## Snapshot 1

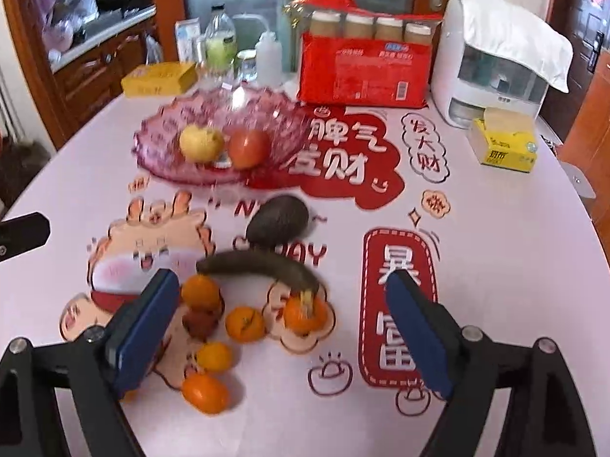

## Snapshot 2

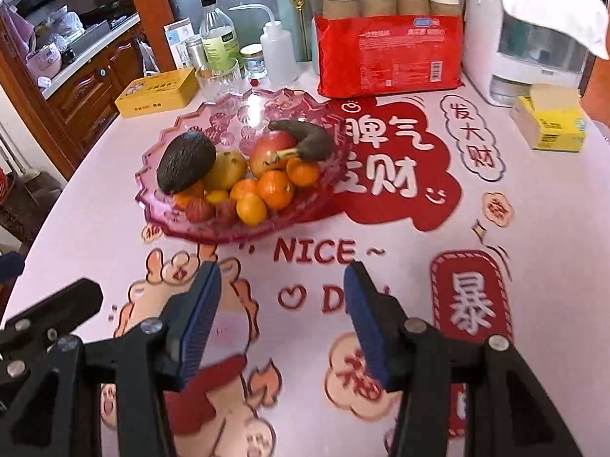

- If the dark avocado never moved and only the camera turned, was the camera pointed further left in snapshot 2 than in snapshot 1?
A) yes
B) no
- B
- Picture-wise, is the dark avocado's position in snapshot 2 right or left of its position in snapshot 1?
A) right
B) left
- B
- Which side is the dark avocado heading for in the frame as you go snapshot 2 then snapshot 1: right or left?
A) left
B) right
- B
